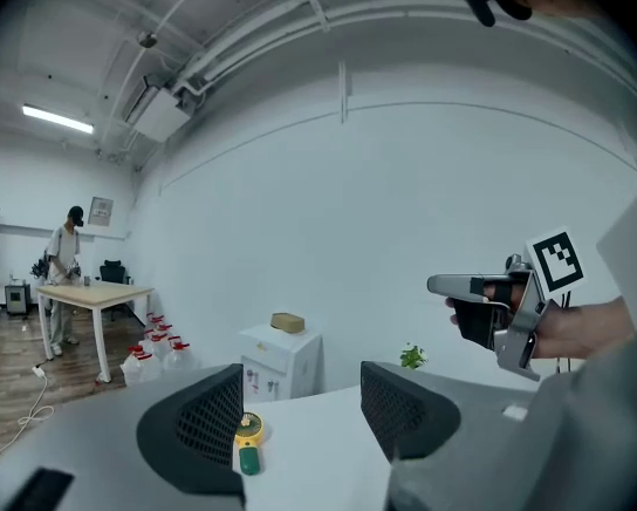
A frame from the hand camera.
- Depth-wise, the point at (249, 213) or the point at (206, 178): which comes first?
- The point at (249, 213)
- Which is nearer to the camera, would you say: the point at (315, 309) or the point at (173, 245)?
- The point at (315, 309)
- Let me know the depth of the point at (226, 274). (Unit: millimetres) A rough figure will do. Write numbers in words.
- One thousand one hundred seventy-seven millimetres
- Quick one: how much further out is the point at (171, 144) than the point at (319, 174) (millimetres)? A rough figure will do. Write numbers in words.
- One thousand one hundred forty-five millimetres
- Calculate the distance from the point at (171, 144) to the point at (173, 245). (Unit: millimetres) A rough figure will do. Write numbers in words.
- Two thousand twenty-one millimetres
